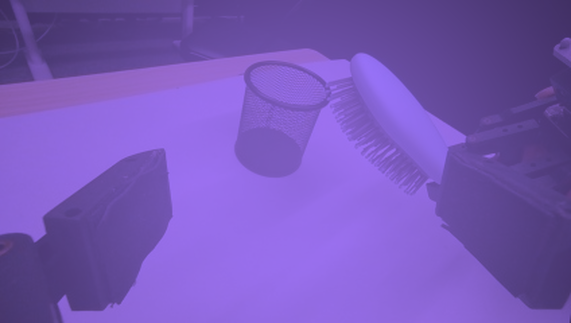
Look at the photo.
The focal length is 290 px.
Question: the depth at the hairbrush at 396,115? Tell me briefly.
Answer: 0.175 m from the camera.

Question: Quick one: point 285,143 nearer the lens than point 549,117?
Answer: Nope

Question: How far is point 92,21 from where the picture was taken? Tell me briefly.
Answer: Roughly 1.781 m from the viewpoint.

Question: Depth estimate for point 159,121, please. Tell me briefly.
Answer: Maybe 0.355 m.

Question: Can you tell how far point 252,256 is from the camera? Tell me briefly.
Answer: Point 252,256 sits about 0.258 m away.

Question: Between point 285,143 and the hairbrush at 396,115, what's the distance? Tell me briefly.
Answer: Roughly 0.144 m.

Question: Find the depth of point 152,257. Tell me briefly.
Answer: Its depth is about 0.235 m.

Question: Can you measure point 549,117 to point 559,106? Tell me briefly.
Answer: Around 0.013 m.

